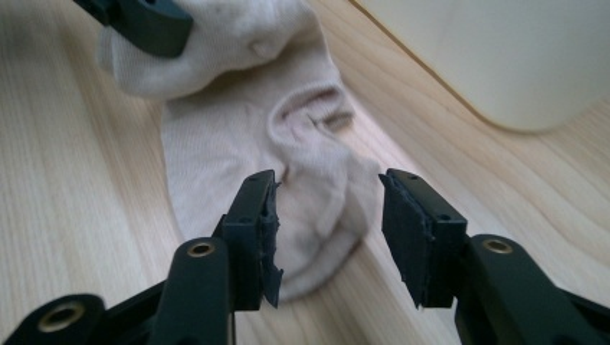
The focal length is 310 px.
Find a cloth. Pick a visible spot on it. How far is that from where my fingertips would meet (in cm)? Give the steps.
Where the fingertips would meet: at (329, 190), depth ≈ 11.2 cm
Cloth: at (251, 86), depth ≈ 13.7 cm
Forward = object depth − fingertip depth = 13.7 − 11.2 = 2.5 cm
Right of the fingertips ≈ -3.2 cm
Down from the fingertips ≈ -4.4 cm
Distance = √(forward² + right² + down²) = √(2.5² + (-3.2)² + (-4.4)²) = 6.0 cm
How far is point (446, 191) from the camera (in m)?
0.13
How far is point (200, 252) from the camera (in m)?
0.06
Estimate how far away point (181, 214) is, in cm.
12.1
